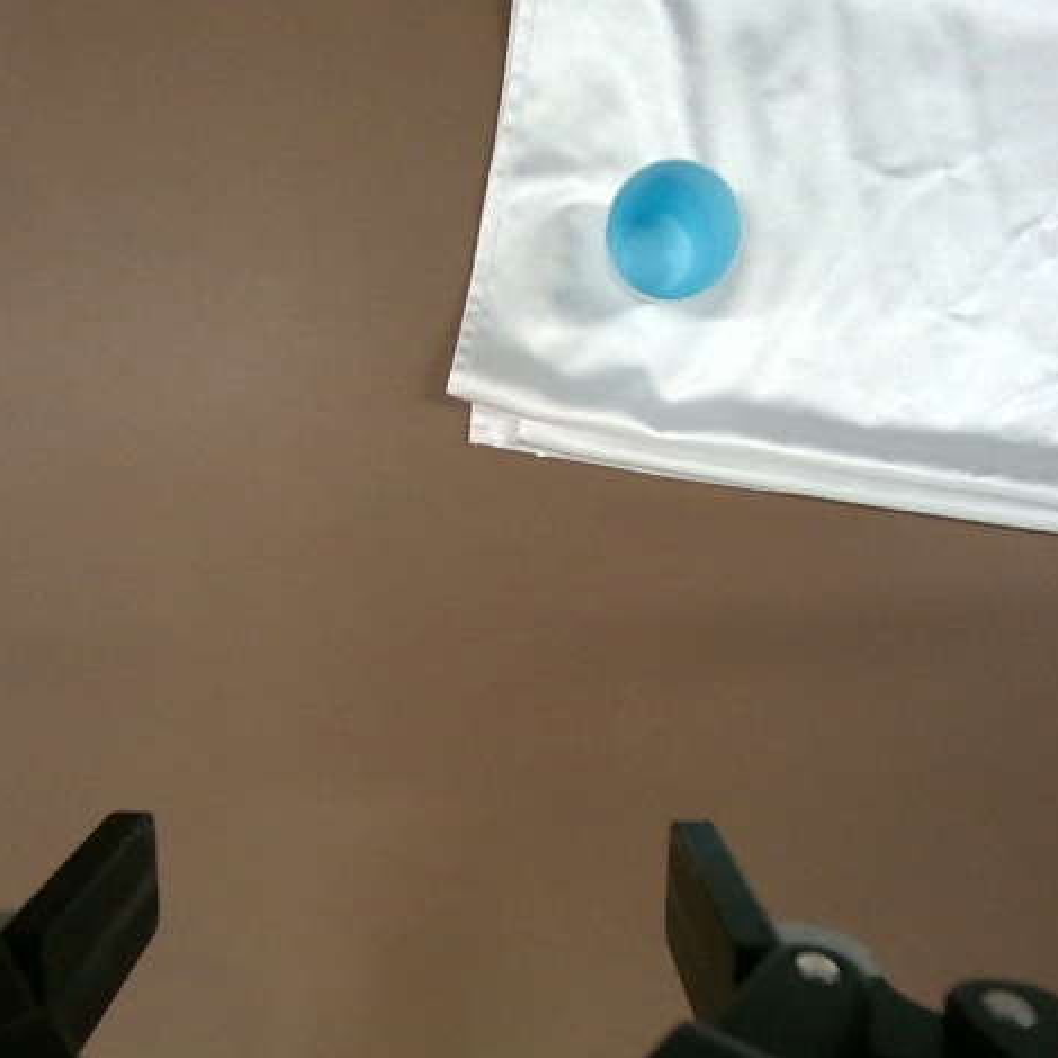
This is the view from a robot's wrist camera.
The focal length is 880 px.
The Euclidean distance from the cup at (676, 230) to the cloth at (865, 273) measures 13.0 centimetres.
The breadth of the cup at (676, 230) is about 7.9 centimetres.
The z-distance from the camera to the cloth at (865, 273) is 55.3 centimetres.
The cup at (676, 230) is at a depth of 53.0 centimetres.
